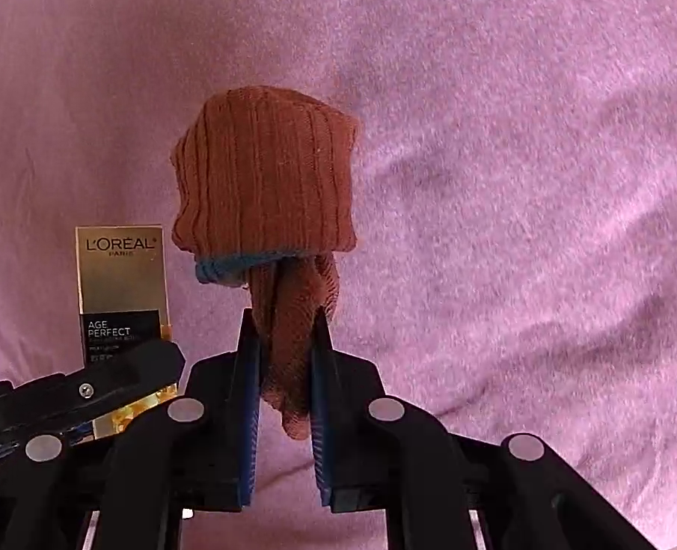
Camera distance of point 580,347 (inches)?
About 6.0 in

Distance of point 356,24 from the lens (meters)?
About 0.167 m

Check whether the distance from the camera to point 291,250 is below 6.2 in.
Yes

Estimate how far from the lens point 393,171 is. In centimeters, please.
About 17.4 cm

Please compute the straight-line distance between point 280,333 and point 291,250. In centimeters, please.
About 2.0 cm

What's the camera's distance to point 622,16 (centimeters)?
About 11.8 cm

